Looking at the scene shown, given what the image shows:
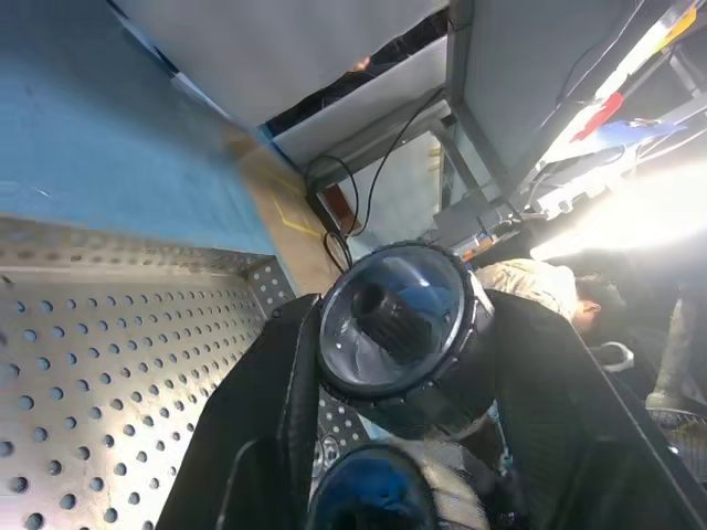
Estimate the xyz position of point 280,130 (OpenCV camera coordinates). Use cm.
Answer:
(-15.4, -29.9, 92.0)

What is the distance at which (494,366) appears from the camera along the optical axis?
0.269ft

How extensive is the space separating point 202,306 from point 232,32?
407 millimetres

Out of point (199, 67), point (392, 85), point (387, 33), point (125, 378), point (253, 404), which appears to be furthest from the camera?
point (392, 85)

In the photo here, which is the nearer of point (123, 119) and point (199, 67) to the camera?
point (123, 119)

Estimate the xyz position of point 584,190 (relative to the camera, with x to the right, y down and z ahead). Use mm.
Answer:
(554, -191, 1018)

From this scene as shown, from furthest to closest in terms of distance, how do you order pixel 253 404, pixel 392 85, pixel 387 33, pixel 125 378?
pixel 392 85 > pixel 387 33 > pixel 125 378 > pixel 253 404

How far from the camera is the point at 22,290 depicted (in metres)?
0.201

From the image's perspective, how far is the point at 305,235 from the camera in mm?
796

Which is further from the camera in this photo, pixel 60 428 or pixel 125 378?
pixel 125 378

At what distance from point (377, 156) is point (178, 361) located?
0.907 metres

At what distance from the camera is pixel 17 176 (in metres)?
0.225

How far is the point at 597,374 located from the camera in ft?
0.209

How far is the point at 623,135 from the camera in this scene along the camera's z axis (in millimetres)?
875

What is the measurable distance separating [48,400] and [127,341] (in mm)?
63

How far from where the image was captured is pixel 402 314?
0.266 ft

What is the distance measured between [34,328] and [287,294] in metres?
0.261

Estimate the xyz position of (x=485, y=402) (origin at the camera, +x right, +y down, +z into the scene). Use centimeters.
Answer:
(2.6, 2.6, 8.3)

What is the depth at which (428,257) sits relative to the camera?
0.089 metres

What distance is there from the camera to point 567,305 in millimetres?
1312

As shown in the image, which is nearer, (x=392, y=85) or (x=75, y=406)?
(x=75, y=406)

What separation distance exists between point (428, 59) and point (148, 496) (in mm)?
893

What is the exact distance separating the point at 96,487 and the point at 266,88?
635 millimetres
